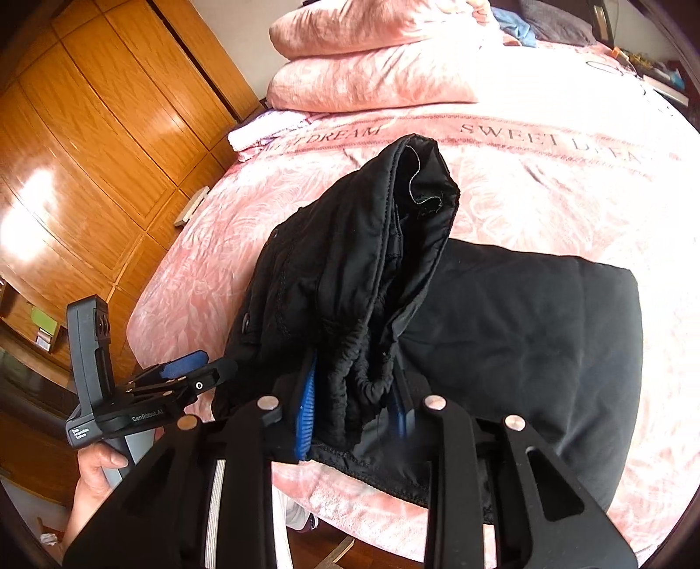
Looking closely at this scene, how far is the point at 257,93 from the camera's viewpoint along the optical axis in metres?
1.787

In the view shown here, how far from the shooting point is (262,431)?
6.6 centimetres

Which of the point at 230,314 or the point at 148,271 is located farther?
the point at 148,271

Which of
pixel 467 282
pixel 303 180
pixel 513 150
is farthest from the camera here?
pixel 303 180

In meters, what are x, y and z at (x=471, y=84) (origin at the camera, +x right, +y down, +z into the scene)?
(0.253, -0.429, 0.402)

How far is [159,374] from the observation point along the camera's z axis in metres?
0.208

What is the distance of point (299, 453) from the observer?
6.9 cm

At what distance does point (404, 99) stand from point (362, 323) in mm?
607

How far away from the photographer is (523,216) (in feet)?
0.865

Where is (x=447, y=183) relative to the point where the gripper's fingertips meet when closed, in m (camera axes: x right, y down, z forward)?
(0.051, -0.093, 0.002)

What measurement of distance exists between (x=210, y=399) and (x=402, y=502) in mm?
267

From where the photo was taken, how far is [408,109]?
513 mm

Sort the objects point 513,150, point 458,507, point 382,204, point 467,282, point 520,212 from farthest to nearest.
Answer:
point 513,150
point 520,212
point 467,282
point 382,204
point 458,507

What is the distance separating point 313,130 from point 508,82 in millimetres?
560

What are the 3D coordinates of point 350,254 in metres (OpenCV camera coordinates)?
(-0.001, -0.014, 0.111)

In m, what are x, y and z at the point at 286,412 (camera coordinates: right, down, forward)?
(-0.021, 0.039, 0.076)

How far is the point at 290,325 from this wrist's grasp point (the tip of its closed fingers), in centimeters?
3.7

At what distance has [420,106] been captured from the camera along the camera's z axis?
50.1 centimetres

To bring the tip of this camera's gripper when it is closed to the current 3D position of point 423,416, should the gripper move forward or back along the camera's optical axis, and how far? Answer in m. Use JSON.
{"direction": "back", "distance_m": 0.056}

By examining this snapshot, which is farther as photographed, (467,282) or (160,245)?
(160,245)

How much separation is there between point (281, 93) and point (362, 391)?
0.825m

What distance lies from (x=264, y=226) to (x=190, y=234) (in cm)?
32.0

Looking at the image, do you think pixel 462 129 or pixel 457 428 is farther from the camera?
pixel 462 129

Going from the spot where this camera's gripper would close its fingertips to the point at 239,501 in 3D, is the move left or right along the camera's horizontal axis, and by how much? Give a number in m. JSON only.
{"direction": "left", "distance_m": 0.026}

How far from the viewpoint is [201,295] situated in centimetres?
43.2

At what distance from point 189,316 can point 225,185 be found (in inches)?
19.10

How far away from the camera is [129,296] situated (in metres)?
1.217
